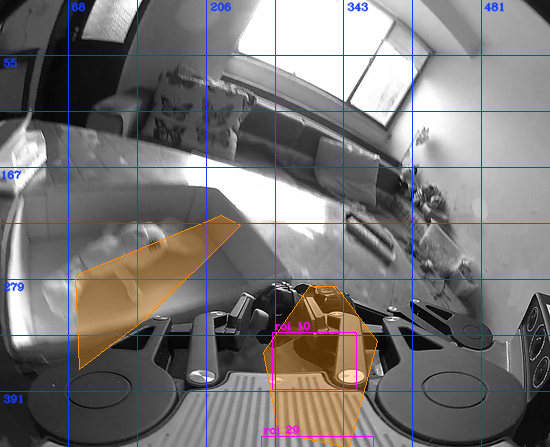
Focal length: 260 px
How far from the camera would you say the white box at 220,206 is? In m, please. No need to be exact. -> About 0.4 meters from the camera.
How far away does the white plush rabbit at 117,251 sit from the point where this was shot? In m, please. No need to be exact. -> It's roughly 0.2 meters from the lens.
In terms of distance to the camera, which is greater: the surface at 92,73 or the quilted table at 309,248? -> I think the surface at 92,73.
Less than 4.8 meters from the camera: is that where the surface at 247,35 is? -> Yes
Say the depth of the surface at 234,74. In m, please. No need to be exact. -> Around 2.0 meters.
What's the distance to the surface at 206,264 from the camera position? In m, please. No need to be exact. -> 0.3 meters.
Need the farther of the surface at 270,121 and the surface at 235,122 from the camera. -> It would be the surface at 270,121.
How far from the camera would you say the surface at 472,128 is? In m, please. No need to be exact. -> Roughly 1.7 meters from the viewpoint.
